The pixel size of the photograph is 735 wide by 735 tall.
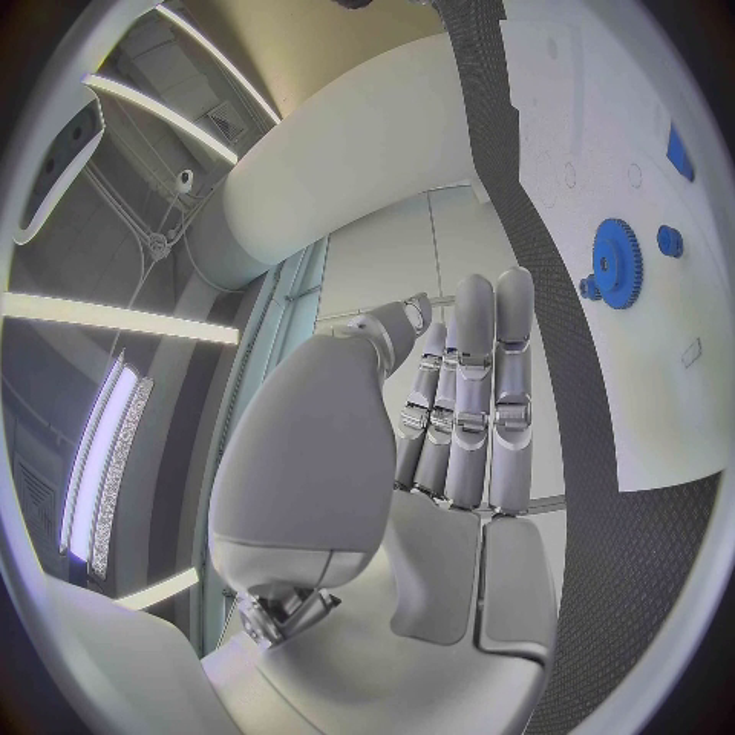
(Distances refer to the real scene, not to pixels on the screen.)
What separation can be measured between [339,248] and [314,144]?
2.461ft

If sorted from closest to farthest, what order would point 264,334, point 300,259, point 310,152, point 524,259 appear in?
point 524,259 → point 310,152 → point 264,334 → point 300,259

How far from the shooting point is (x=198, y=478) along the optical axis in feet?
3.05

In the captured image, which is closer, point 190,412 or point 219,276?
point 190,412

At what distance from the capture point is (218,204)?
1.09m

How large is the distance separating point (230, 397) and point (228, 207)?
1.08 meters

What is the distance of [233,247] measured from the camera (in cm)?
130.3

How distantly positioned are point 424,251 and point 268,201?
106.9cm

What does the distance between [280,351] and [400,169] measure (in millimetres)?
1537

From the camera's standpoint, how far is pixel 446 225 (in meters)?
1.29

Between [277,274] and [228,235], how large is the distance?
34.54 inches

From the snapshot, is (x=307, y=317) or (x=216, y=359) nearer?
(x=216, y=359)

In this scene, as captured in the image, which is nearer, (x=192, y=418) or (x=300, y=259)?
(x=192, y=418)

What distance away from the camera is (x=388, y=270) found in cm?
130.5

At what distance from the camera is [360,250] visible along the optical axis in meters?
1.48

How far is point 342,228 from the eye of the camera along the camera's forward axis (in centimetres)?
170.0

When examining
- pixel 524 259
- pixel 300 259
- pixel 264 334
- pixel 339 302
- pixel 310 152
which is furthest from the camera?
pixel 300 259

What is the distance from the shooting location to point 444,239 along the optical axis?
1.25 meters

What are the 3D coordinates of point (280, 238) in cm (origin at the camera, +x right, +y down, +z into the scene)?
(-67.5, -78.7, 135.9)

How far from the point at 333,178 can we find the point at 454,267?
85.0cm

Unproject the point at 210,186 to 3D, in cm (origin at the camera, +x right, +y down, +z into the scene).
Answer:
(-153.6, -140.4, 134.6)

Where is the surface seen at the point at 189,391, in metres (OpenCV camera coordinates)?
(-1.287, 0.124, 1.139)

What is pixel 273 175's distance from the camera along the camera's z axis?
979 millimetres
